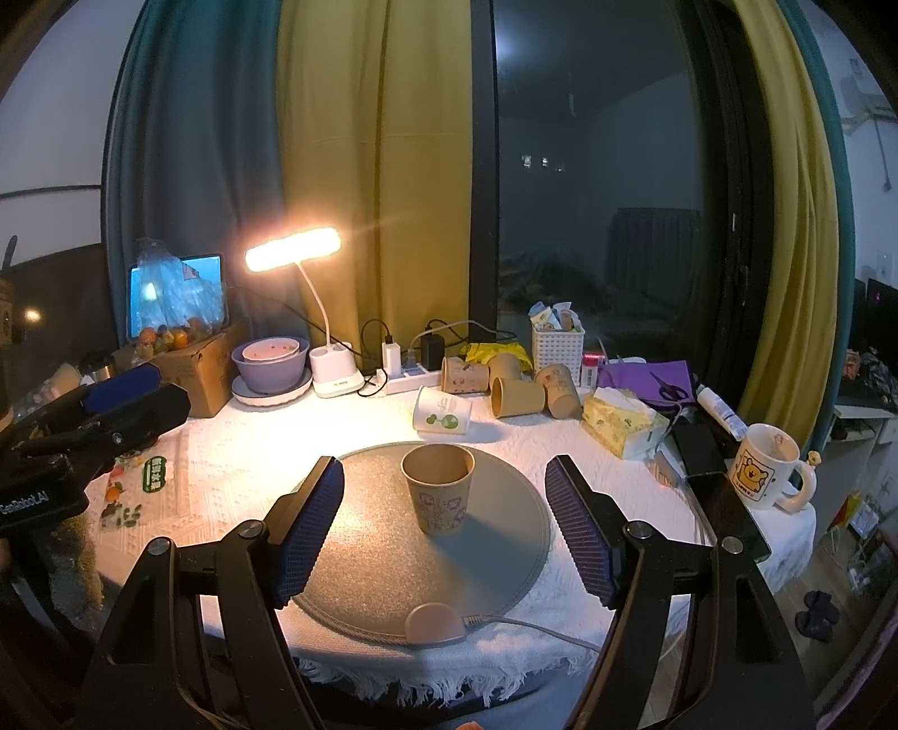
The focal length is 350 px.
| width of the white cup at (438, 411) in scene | 8.6 centimetres. |
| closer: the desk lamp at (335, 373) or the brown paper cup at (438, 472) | The brown paper cup. |
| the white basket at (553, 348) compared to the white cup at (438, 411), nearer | The white cup. |
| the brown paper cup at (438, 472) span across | 5.8 centimetres. |
